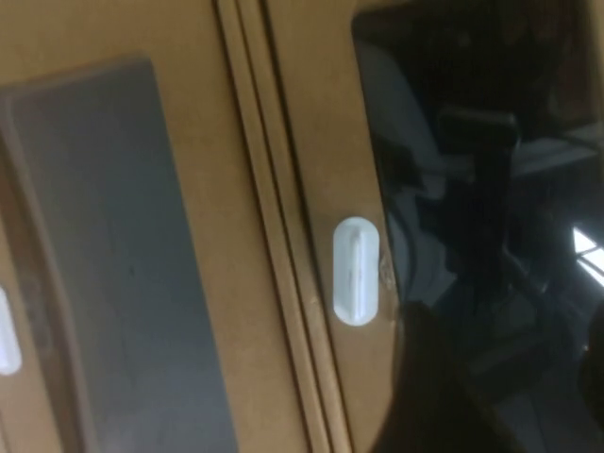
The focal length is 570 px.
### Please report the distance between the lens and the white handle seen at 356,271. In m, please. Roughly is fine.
0.20 m

